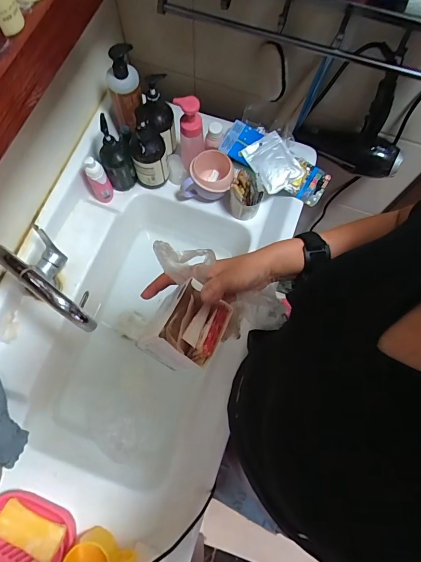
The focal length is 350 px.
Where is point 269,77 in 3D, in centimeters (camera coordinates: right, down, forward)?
(11.9, -41.3, 71.8)

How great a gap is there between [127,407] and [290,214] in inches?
21.53

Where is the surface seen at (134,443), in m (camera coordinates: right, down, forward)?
(-0.149, 0.316, 0.689)

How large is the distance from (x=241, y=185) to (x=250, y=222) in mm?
105

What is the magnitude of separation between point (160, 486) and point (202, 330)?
0.417 meters

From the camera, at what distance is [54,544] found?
1.897 ft

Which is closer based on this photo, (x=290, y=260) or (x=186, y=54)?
(x=290, y=260)

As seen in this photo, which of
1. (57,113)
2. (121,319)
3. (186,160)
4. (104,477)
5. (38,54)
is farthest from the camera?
(186,160)

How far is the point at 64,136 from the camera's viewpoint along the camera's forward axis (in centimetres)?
73.3

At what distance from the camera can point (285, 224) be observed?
82.7 centimetres

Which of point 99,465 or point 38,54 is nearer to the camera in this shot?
point 38,54

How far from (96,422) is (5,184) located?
0.479 m

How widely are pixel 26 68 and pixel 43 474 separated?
64.1 centimetres

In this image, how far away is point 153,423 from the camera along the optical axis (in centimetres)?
70.6

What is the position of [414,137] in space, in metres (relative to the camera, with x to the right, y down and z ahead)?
(0.442, -0.310, 0.764)

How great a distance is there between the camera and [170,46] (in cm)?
87.3

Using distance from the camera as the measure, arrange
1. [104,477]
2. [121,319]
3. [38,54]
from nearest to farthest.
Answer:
[38,54], [104,477], [121,319]

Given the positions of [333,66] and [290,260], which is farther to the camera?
[333,66]

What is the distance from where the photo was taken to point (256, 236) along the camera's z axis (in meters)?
0.792

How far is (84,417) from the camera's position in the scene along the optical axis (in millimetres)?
713

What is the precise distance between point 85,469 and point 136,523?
0.432ft

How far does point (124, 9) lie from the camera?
732mm

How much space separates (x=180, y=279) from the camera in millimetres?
398
